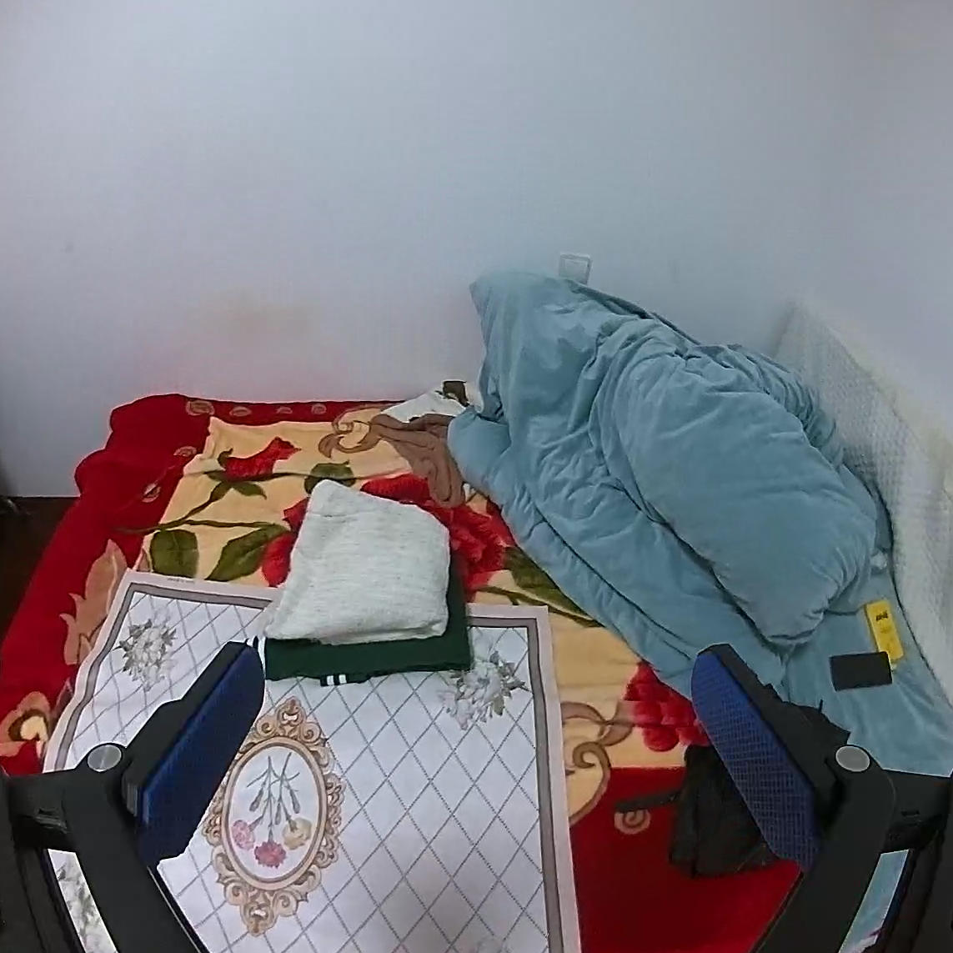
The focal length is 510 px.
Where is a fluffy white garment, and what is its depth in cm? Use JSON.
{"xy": [366, 559], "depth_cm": 78.8}
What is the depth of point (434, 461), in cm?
119.3
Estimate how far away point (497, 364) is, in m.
1.104
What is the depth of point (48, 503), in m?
1.442
